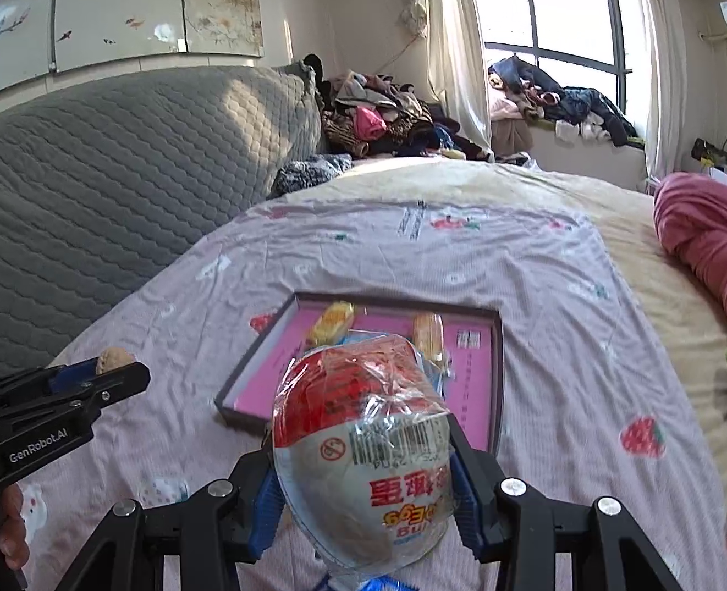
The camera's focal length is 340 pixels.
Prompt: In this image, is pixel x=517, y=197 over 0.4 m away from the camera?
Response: Yep

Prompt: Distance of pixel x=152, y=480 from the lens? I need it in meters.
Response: 0.272 m

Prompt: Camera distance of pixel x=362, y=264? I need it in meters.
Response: 0.608 m

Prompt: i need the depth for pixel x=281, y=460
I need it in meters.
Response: 0.080 m

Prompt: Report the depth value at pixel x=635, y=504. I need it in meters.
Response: 0.190 m

